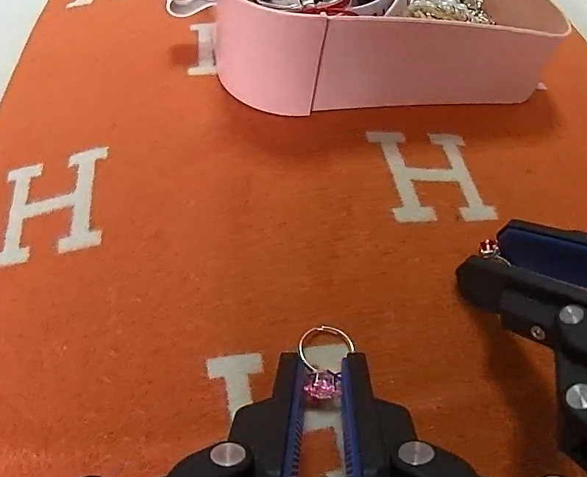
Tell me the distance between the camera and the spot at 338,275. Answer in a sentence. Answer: Relative to the camera, the spot at 338,275 sits at a depth of 0.166 metres.
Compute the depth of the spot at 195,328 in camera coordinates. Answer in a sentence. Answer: The camera is separated from the spot at 195,328 by 0.150 metres.
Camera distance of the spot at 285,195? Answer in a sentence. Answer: The distance from the camera to the spot at 285,195 is 0.182 metres.
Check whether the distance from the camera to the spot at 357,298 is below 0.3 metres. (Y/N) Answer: Y
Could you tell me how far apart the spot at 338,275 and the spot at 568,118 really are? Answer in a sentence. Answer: The distance of the spot at 338,275 from the spot at 568,118 is about 0.186 metres.
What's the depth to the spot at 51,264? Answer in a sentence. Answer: The distance from the camera to the spot at 51,264 is 0.157 metres.
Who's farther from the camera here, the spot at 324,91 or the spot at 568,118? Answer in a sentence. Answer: Out of the spot at 324,91 and the spot at 568,118, the one further from the camera is the spot at 568,118.
